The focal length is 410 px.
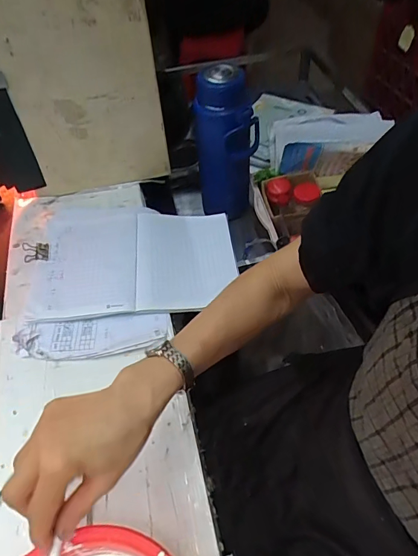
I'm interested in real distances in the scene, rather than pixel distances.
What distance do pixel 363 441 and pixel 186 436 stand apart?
0.659 feet

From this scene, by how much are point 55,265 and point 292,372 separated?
396mm

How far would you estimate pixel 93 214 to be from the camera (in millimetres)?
710

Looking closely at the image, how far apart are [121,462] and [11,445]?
221 mm

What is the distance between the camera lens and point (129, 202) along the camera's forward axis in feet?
2.435

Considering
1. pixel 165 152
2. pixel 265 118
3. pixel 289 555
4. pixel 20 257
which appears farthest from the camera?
pixel 265 118

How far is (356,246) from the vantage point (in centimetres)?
34.1

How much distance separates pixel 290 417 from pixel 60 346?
1.043ft

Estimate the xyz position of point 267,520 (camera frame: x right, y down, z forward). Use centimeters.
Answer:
(6.9, 28.8, 48.1)

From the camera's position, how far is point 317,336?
757 mm

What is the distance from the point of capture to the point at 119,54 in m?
0.598

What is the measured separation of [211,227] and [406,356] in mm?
467

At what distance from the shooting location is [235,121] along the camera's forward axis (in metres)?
0.673

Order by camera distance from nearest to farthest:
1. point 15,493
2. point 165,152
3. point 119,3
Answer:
point 15,493 < point 119,3 < point 165,152

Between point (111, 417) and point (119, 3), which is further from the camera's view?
point (119, 3)

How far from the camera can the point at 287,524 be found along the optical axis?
0.470 meters

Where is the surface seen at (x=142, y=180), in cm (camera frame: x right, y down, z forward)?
(-12.6, -18.4, 76.6)

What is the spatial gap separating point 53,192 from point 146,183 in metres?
0.170

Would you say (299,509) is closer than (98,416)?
No

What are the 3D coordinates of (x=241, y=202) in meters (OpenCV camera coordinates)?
(0.069, -0.162, 0.872)

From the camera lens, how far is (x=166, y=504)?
43.4 cm

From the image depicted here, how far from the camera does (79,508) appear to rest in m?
0.328

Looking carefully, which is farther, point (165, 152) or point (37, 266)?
point (165, 152)
